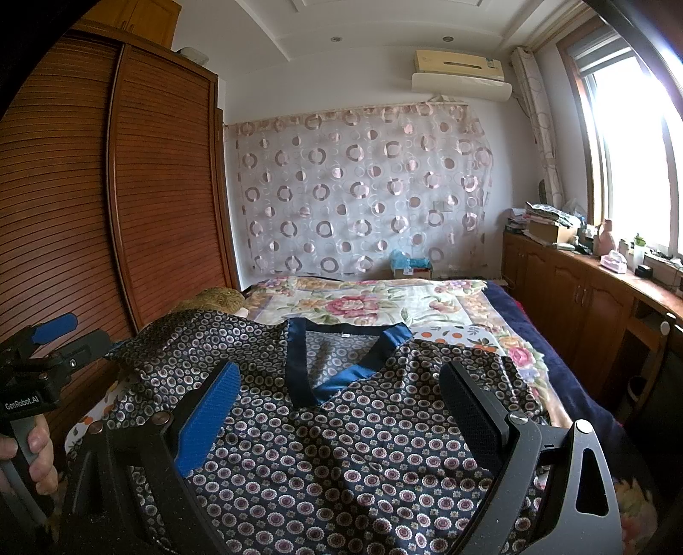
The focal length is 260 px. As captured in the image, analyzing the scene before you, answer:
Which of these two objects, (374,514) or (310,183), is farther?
(310,183)

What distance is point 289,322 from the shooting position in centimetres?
52.7

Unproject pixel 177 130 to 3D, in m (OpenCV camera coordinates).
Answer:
(-0.743, -0.733, 0.870)

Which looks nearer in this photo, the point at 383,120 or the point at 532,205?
the point at 532,205

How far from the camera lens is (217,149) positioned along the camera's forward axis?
119.6 cm

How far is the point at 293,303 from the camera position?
130.3 cm

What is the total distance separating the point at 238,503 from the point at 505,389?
13.27 inches

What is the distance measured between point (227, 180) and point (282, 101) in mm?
858

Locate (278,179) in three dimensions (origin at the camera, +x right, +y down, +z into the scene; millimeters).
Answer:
(-521, -938, 2034)

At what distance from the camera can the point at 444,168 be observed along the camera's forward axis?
1801 millimetres

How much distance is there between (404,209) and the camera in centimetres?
198.3

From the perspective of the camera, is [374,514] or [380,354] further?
[380,354]

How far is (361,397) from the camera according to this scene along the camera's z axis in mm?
327

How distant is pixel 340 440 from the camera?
0.258m

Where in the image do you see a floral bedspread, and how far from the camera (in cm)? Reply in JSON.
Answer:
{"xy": [383, 303], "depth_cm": 125.3}

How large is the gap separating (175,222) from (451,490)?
123.4 cm

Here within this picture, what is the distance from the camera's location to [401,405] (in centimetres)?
30.6

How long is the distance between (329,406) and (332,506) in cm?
14.1
